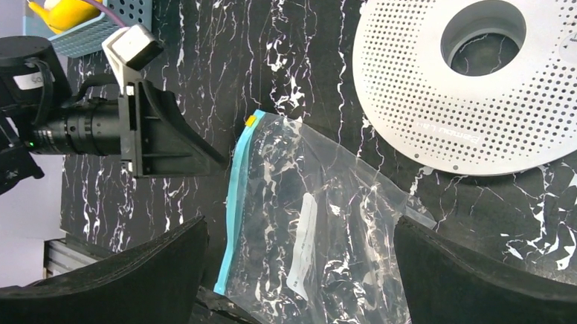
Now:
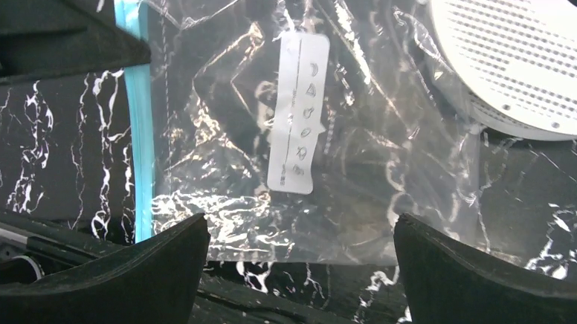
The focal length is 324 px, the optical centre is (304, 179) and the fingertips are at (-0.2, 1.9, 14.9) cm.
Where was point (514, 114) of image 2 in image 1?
[423, 160]
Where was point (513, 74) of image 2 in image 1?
[418, 130]
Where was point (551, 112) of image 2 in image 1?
[450, 157]
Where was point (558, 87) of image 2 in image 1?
[453, 137]
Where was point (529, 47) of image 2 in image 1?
[426, 107]
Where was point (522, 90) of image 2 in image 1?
[426, 141]
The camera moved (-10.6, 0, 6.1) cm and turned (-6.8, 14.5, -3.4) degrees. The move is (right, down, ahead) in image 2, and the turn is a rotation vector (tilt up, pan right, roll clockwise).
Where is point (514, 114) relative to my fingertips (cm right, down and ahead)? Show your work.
In image 1: (423, 160)
Lens distortion: small
Corrected for the turn = (423, 160) rotated by (6.8, -14.5, 3.4) degrees = (339, 127)
Disparity in x = 339 - 514 = -175 px
Pixels from centre = 339 - 304 = 35 px
Depth = (focal length * move right - pixels from centre * move ahead) / disparity = (324 * (-10.6) - 35 * 6.1) / (-175) = (-3434.4 - 213.5) / (-175) = -3647.9 / (-175) = 20.8 cm
Right of the camera: about 13.6 cm
Down from the camera: about -4.3 cm
Offset = (right, down, depth) - fingertips = (13.6, -4.3, 20.8) - (-0.2, 1.9, 14.9) = (13.8, -6.2, 5.9) cm
Between the fingers? no
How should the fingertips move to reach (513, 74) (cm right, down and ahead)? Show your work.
In image 1: (418, 130)
Lens distortion: small
Corrected for the turn = (418, 130) rotated by (6.8, -14.5, 3.4) degrees = (337, 98)
Disparity in x = 337 - 513 = -176 px
Pixels from centre = 337 - 304 = 33 px
Depth = (focal length * move right - pixels from centre * move ahead) / disparity = (324 * (-10.6) - 33 * 6.1) / (-176) = (-3434.4 - 201.3) / (-176) = -3635.7 / (-176) = 20.7 cm
Right of the camera: about 13.6 cm
Down from the camera: about -6.8 cm
Offset = (right, down, depth) - fingertips = (13.6, -6.8, 20.7) - (-0.2, 1.9, 14.9) = (13.8, -8.7, 5.8) cm
Between the fingers? no
